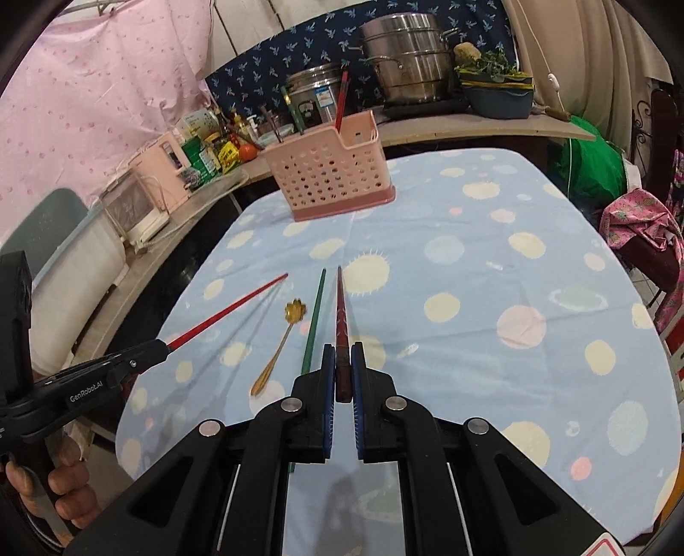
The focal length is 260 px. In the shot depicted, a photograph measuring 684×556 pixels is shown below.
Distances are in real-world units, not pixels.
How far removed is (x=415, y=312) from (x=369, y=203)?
0.774 feet

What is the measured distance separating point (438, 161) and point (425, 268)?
32.6 centimetres

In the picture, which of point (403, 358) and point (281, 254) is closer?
point (403, 358)

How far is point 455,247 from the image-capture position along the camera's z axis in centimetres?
28.3

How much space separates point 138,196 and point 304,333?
806 millimetres

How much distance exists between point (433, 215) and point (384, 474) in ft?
1.020

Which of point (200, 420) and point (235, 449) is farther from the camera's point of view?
point (200, 420)

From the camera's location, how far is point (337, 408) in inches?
8.03

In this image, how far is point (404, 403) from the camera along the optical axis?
0.075 meters

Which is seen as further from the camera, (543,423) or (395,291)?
(395,291)

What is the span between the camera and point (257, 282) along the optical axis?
0.370m

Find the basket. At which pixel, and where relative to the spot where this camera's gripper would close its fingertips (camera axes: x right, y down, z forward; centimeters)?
(327, 171), offset (-2.6, -21.5, 25.4)

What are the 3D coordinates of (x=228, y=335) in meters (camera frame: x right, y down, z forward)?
(-0.147, 0.061, 0.313)

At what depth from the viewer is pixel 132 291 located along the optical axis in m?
0.385

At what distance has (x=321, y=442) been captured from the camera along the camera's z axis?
6.5 cm

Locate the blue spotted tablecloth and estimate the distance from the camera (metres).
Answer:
(492, 300), 0.220 metres

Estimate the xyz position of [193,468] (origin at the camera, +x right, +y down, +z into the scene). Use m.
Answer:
(-0.038, 0.046, 0.047)

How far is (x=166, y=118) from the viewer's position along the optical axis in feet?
2.625

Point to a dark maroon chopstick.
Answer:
[341,308]

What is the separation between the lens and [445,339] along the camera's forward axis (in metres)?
0.213
